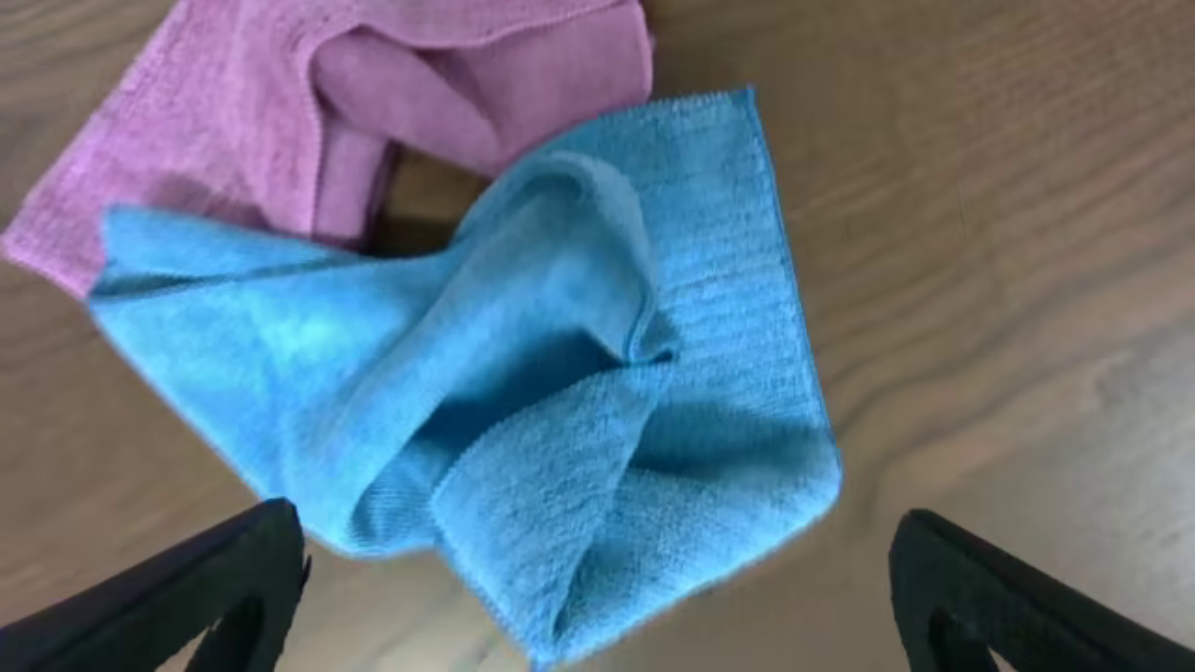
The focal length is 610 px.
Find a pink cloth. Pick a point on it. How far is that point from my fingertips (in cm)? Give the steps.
Where the fingertips would meet: pixel (590, 555), depth ≈ 9.5 cm
Pink cloth: pixel (374, 94), depth ≈ 20.1 cm
Forward = object depth − fingertip depth = 20.1 − 9.5 = 10.6 cm
Right of the fingertips ≈ -7.2 cm
Down from the fingertips ≈ -11.5 cm
Total distance = √(forward² + right² + down²) = √(10.6² + (-7.2)² + (-11.5)²) = 17.2 cm
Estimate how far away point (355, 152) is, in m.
0.214
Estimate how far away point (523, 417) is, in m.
0.192
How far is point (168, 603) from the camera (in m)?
0.068
